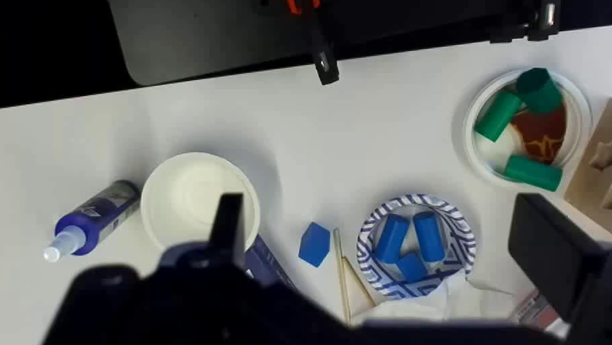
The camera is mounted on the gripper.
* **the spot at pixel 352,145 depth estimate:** 66cm
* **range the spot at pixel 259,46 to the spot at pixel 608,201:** 43cm
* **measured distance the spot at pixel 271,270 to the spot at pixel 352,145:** 20cm
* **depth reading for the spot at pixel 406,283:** 68cm
